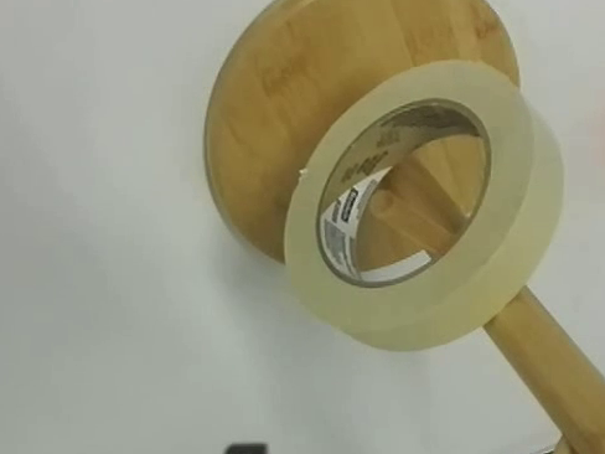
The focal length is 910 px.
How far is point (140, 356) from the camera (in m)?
0.504
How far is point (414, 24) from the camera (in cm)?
41.7
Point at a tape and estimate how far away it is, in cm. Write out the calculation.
Position in the image: (449, 98)
Opposite edges: (317, 316), (527, 106)
Span in pixels = sqrt((527 - 317)^2 + (316 - 106)^2) = 297 px
Physical span: about 10.9 cm
Distance from the camera = focal length * physical span / span in pixels = 910 * 10.9 / 297 = 33.4 cm
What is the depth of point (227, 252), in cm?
47.9
